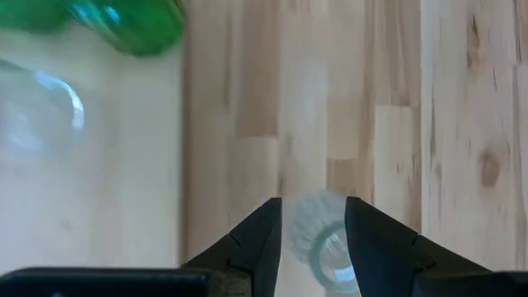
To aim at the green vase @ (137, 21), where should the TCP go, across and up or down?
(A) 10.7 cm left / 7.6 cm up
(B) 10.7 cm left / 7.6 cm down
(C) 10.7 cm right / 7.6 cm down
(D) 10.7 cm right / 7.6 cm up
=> A
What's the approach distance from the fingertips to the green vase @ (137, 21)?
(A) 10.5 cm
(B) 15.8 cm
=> A
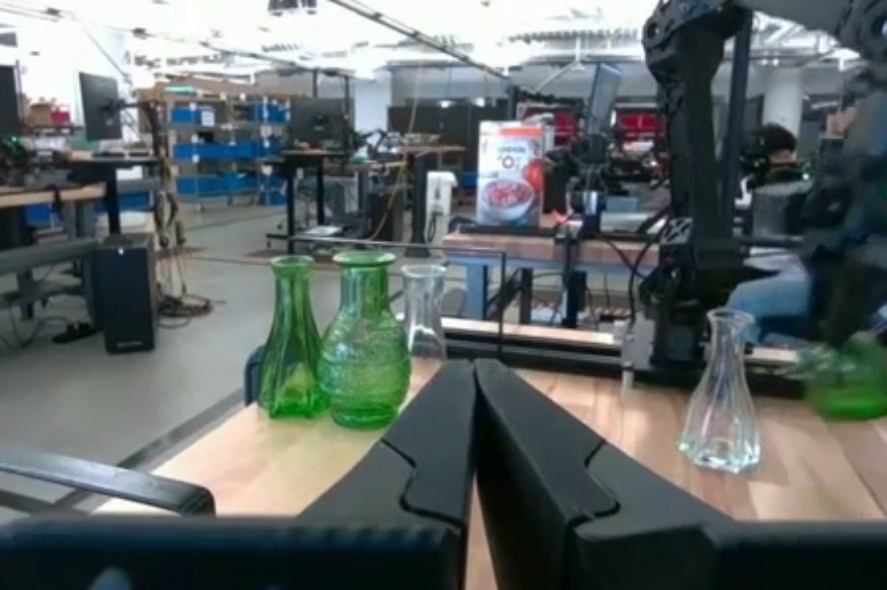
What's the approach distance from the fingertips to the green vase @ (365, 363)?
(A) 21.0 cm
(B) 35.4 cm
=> B
